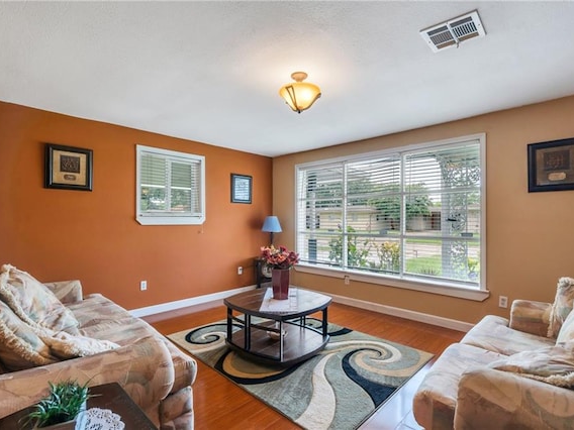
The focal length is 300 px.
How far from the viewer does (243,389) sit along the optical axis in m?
2.20

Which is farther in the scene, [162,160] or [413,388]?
[162,160]

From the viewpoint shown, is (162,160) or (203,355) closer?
(203,355)

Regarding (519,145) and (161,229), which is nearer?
(519,145)

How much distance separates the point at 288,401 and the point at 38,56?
2953mm

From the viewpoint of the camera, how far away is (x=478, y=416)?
116 centimetres

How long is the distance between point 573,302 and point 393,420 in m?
1.39

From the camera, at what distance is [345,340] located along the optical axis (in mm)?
3008

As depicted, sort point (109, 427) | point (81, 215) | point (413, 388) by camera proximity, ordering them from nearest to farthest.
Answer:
point (109, 427) < point (413, 388) < point (81, 215)

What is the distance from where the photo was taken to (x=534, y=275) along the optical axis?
2948 millimetres

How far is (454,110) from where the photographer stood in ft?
10.3

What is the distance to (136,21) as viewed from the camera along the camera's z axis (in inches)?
68.7

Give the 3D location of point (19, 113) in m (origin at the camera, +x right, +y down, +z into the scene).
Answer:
(-2.65, -1.01, 2.98)

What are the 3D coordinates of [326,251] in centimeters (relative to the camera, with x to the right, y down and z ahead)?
(65, 59, 484)

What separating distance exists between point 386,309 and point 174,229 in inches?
121

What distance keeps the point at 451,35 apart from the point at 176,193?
362 cm

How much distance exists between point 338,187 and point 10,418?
4214 millimetres

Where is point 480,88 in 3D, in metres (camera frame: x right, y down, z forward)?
(1.69, -1.11, 2.61)

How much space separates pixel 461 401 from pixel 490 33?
206 centimetres

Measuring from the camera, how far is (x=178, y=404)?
159cm

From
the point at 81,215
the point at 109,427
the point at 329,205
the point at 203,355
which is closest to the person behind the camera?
the point at 109,427

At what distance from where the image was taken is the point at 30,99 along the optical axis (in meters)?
2.85

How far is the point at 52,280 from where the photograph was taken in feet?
10.3
